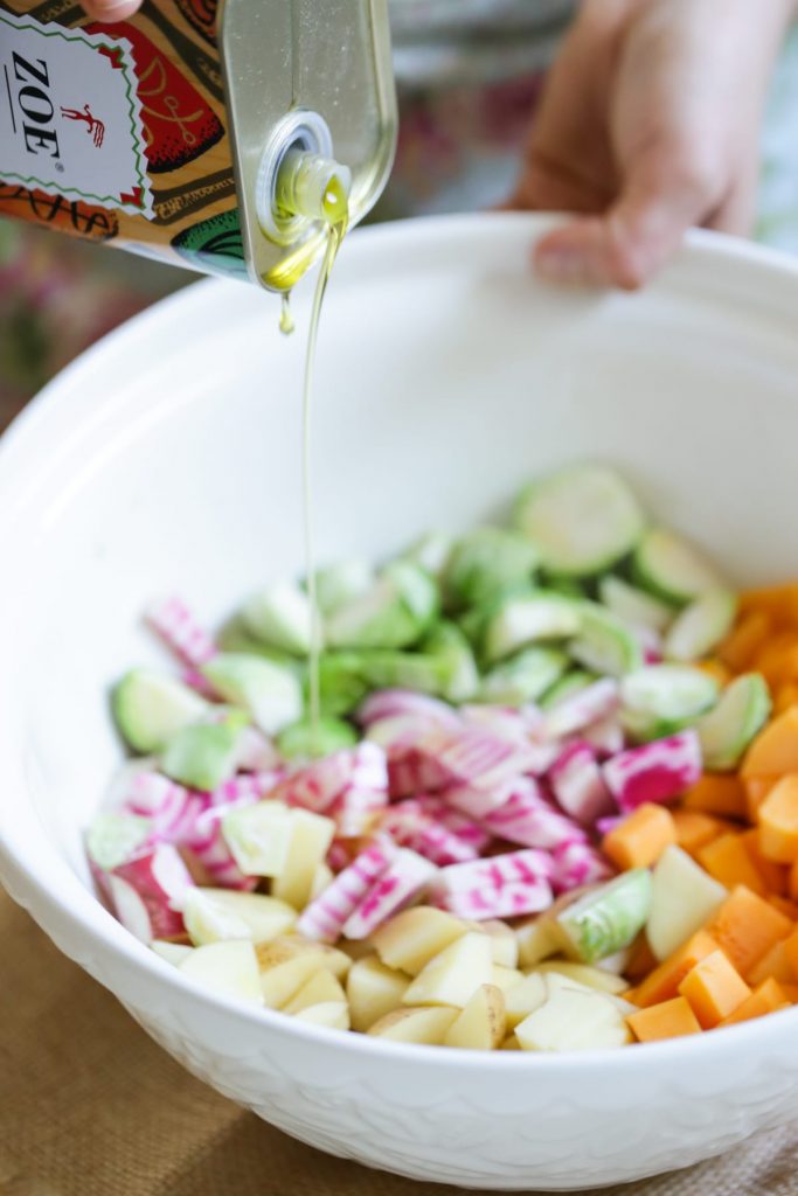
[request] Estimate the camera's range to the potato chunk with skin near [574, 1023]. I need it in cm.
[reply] 51.9 cm.
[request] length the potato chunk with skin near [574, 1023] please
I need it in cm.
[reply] 2.7 cm.
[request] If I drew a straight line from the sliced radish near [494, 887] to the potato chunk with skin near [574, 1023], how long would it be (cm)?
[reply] 6.8 cm.
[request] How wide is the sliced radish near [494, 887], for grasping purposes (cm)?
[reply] 1.7 cm.
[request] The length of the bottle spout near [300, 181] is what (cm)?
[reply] 3.5 cm.
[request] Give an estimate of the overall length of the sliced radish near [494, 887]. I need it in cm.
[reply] 3.3 cm.
